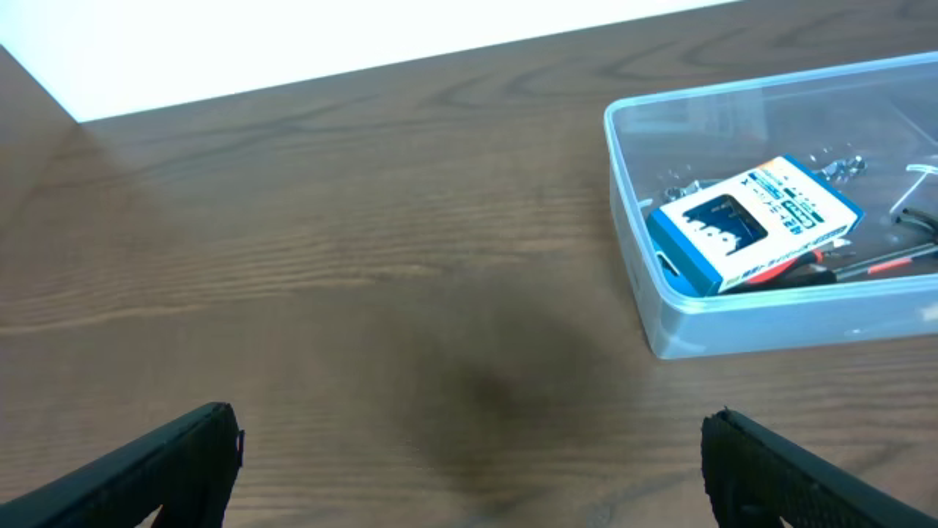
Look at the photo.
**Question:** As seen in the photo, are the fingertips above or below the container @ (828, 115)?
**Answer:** Below

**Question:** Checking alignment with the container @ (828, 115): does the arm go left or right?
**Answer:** right

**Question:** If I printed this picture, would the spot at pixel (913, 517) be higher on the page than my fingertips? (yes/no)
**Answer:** No

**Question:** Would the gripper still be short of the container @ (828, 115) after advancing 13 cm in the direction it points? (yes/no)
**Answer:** Yes

